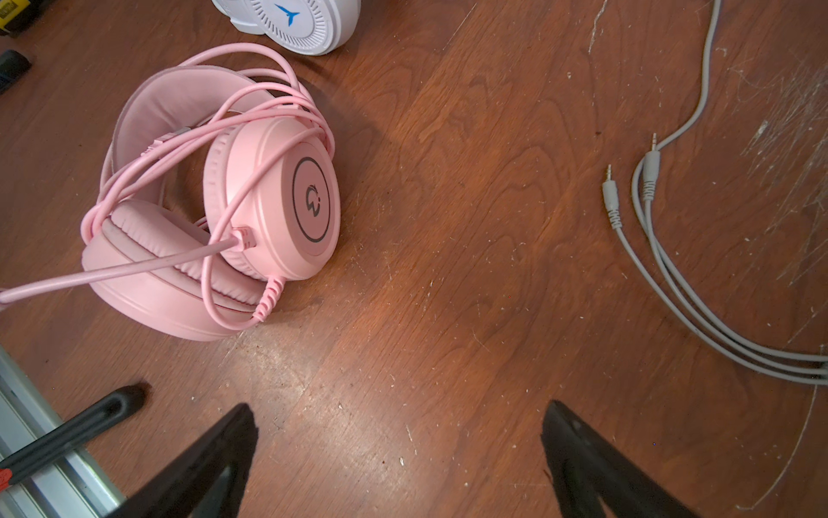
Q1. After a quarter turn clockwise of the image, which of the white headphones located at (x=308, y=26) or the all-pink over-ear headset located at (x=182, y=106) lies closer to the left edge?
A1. the all-pink over-ear headset

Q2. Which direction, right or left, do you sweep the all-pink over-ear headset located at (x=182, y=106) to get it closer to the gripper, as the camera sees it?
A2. right

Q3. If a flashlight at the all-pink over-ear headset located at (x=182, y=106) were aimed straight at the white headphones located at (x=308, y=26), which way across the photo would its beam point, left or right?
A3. right

